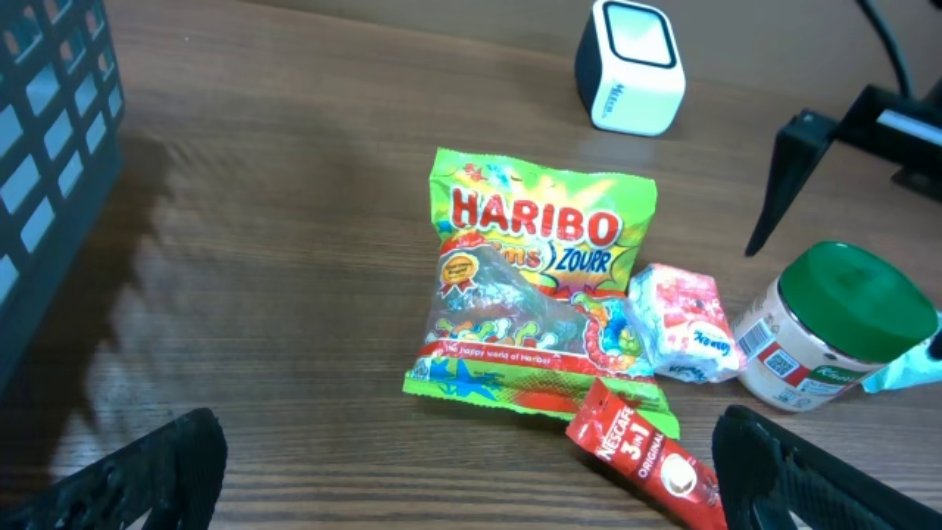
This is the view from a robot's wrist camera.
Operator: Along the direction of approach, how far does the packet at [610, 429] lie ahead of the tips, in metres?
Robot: Approximately 0.099 m
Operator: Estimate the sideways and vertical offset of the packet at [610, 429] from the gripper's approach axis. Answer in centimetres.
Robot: 6.6 cm to the right, 9.8 cm down
